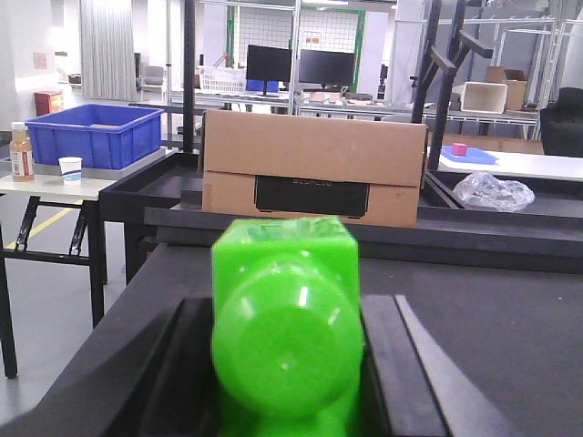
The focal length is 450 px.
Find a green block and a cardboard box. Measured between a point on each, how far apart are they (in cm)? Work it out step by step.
Green block: pixel (288, 340), depth ≈ 7.5 cm
Cardboard box: pixel (271, 166), depth ≈ 93.1 cm
Difference in the image plane ≈ 9.1 cm
Depth difference = 93.1 − 7.5 = 85.6 cm
Distance = √(difference in the image plane² + depth difference²) = √(9.1² + 85.6²) = 86.1 cm
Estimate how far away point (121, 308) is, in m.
0.73
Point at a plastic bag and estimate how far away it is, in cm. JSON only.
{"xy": [480, 188], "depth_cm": 166.3}
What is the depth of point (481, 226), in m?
1.14
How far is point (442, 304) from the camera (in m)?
0.79
